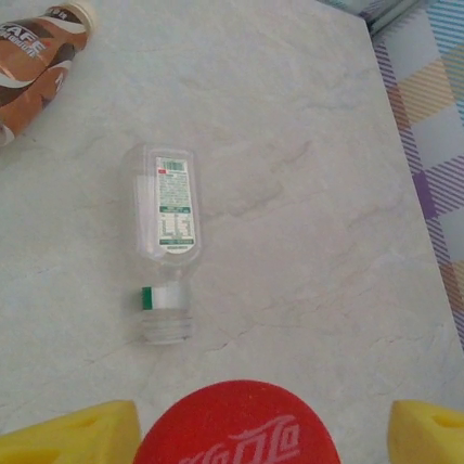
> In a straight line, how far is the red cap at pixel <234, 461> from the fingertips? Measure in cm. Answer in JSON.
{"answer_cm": 2.7}
